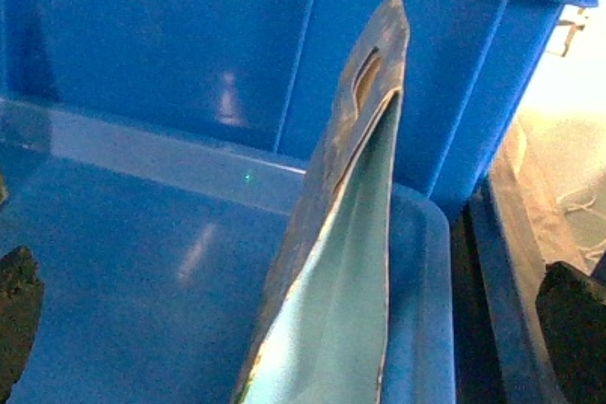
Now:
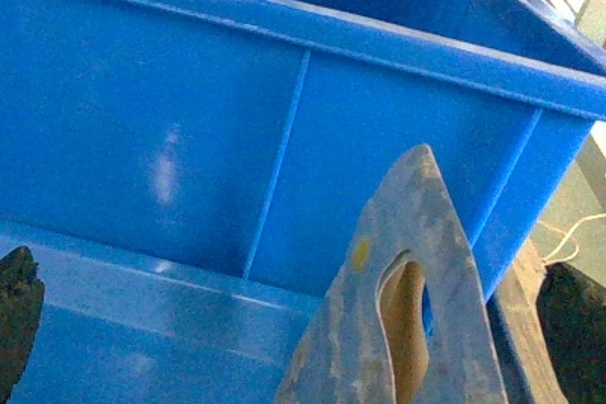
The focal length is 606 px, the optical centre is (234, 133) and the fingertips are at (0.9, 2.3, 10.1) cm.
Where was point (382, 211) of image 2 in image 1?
[363, 39]
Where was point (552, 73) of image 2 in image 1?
out of view
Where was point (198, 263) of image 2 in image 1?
[236, 140]
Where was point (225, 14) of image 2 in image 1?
out of view
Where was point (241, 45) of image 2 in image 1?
out of view
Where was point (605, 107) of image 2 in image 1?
out of view
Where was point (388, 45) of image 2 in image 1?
out of view
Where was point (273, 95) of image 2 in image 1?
out of view
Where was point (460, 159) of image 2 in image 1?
[447, 40]
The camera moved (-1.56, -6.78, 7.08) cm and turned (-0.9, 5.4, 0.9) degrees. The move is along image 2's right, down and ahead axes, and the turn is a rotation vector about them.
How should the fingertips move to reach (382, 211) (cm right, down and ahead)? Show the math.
Match in image 1: (363, 39)
Lens distortion: small
Without the rotation = (363, 39) rotated by (0.9, -5.4, -0.9) degrees = (303, 29)
Disparity in y = 29 - 211 = -182 px
Pixels from centre = 29 - 133 = -104 px
Depth = (focal length · move down - pixels from centre · move ahead) / disparity = (606 · (-6.78) - (-104) · 7.08) / (-182) = (-4108.68 - (-736.32)) / (-182) = -3372.36 / (-182) = 18.5 cm
Right of the camera = (x - centre x) · depth / focal length = (382 - 234) · 18.5 / 606 = 4.5 cm
Down from the camera = (y - centre y) · depth / focal length = (211 - 133) · 18.5 / 606 = 2.4 cm
From the fingertips = (right, down, depth) - fingertips = (4.5, 2.4, 18.5) - (0.9, 2.3, 10.1) = (3.6, 0.1, 8.4) cm
Between the fingers? no
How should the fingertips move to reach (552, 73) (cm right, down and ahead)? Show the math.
Match in image 1: out of view, so can't triangulate
Estimated depth ≈ 24.0 cm
Right of the camera = (x - centre x) · depth / focal length = (552 - 234) · 24.0 / 606 = 12.6 cm
Down from the camera = (y - centre y) · depth / focal length = (73 - 133) · 24.0 / 606 = -2.4 cm
From the fingertips = (right, down, depth) - fingertips = (12.6, -2.4, 24.0) - (0.9, 2.3, 10.1) = (11.7, -4.7, 13.9) cm
Between the fingers? no
